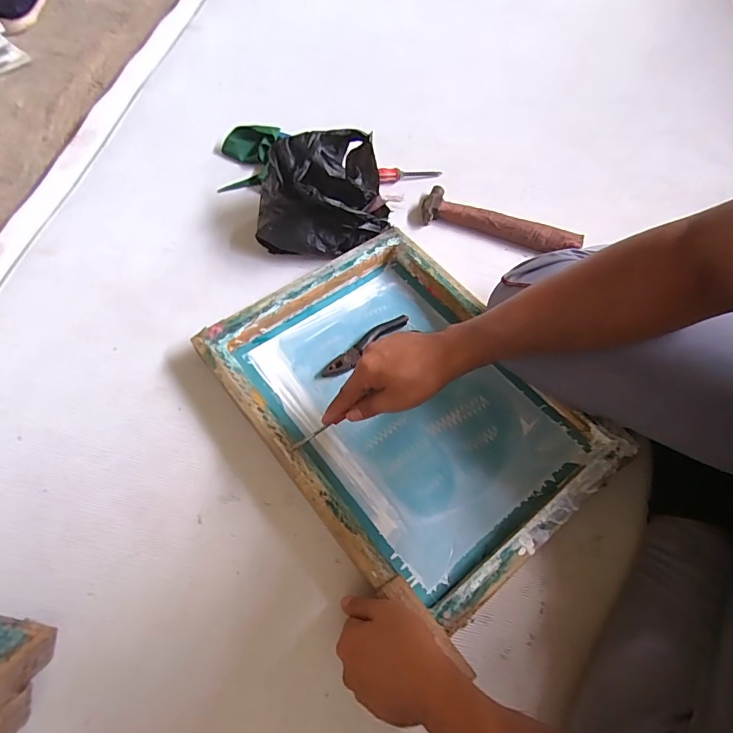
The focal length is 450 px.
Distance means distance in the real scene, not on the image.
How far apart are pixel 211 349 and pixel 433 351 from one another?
28.9 cm

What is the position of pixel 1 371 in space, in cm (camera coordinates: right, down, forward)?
(-46.4, 0.6, 56.8)

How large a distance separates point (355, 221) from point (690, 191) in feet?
2.157

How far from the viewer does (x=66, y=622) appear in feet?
1.477

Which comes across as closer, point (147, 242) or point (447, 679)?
point (447, 679)

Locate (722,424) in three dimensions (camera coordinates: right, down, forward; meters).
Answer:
(0.347, 0.057, 0.435)

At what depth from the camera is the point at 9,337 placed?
0.587 metres

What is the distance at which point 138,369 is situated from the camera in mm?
591

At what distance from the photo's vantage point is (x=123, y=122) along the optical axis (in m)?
0.828

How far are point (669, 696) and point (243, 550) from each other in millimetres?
414

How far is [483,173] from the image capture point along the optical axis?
2.771 feet

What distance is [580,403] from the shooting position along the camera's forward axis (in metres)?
0.525

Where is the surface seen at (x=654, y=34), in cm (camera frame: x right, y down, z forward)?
(65.1, -75.0, 100.9)

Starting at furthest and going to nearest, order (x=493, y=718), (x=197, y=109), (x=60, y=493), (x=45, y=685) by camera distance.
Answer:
1. (x=197, y=109)
2. (x=60, y=493)
3. (x=45, y=685)
4. (x=493, y=718)

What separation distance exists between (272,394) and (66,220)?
45.6cm

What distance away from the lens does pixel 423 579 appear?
49.4 cm

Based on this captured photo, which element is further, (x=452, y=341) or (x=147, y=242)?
(x=147, y=242)

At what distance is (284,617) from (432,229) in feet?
1.915

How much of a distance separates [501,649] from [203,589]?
321 mm

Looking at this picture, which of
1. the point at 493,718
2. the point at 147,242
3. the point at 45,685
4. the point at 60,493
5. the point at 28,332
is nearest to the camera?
the point at 493,718

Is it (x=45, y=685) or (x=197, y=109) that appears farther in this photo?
(x=197, y=109)

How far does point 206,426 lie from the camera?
1.859 feet

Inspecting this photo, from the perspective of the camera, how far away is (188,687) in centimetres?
44.0
